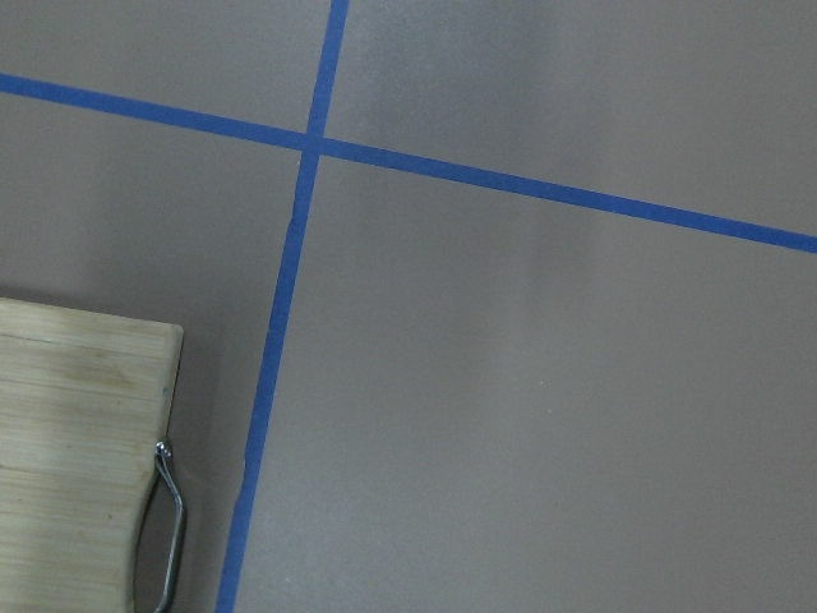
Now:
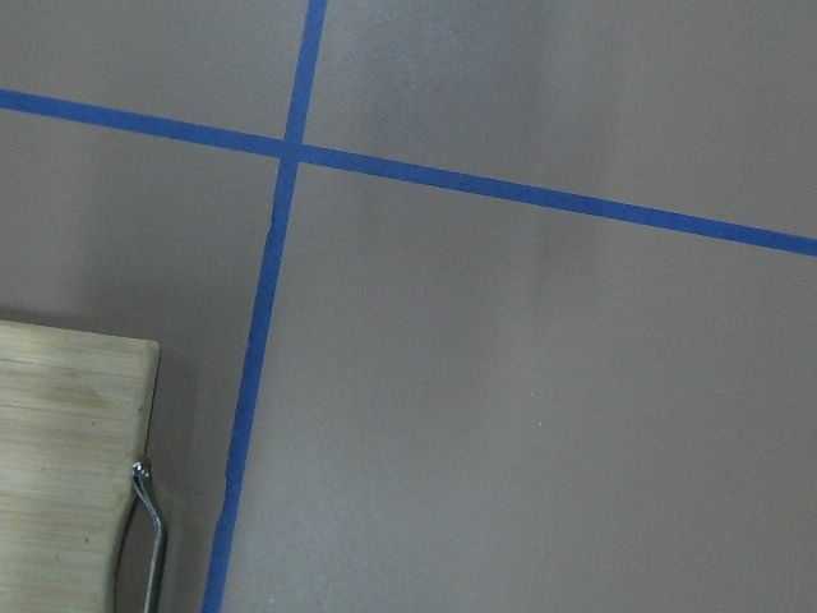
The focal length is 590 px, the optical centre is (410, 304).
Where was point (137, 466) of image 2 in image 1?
[160, 445]
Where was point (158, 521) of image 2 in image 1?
[180, 500]
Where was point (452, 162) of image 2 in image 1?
[467, 158]
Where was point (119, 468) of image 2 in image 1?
[143, 446]
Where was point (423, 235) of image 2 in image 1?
[438, 227]
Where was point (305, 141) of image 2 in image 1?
[326, 134]
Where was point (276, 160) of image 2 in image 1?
[298, 152]
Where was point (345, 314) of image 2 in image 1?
[362, 302]
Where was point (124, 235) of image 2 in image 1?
[150, 223]
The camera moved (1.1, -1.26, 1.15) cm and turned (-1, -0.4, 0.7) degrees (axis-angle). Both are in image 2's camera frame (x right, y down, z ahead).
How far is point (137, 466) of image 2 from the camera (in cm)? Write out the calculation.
Match in image 1: (160, 445)
Lens distortion: small
With the camera's turn undone = (160, 445) rotated by (1, 0.4, -0.7) degrees = (168, 437)
Parallax in x = 168 - 137 = 31 px
Pixels from centre = 168 - 410 = -242 px
Depth = (focal length * move right - pixels from centre * move ahead) / parallax = (590 * 1.1 - (-242) * 1.15) / 31 = (649 - (-278.3)) / 31 = 927.3 / 31 = 29.9 cm
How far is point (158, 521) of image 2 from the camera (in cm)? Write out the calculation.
Match in image 1: (180, 500)
Lens distortion: small
With the camera's turn undone = (180, 500) rotated by (1, 0.4, -0.7) degrees = (188, 491)
Parallax in x = 188 - 158 = 30 px
Pixels from centre = 188 - 410 = -222 px
Depth = (focal length * move right - pixels from centre * move ahead) / parallax = (590 * 1.1 - (-222) * 1.15) / 30 = (649 - (-255.3)) / 30 = 904.3 / 30 = 30.1 cm
